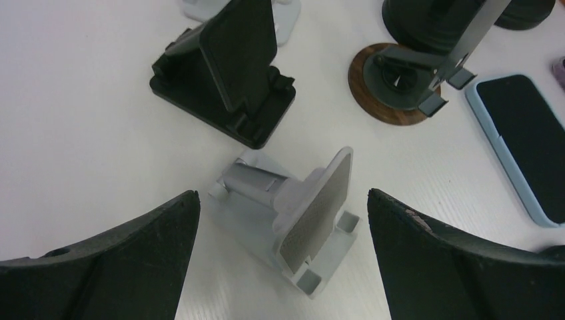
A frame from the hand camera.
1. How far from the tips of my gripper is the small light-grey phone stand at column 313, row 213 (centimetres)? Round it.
Approximately 2 cm.
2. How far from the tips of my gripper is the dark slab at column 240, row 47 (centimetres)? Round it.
Approximately 10 cm.
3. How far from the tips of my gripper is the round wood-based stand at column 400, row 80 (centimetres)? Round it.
Approximately 19 cm.
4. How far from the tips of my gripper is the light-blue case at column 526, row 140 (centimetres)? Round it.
Approximately 26 cm.
